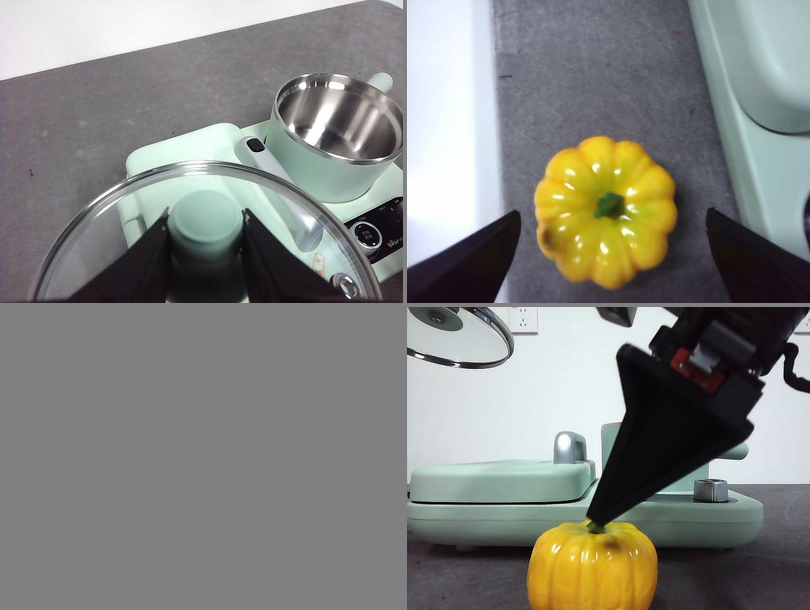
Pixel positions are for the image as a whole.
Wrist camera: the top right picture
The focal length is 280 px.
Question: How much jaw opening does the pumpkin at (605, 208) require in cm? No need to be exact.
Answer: 7 centimeters.

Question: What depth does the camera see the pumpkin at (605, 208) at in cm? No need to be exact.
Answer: 13 centimeters.

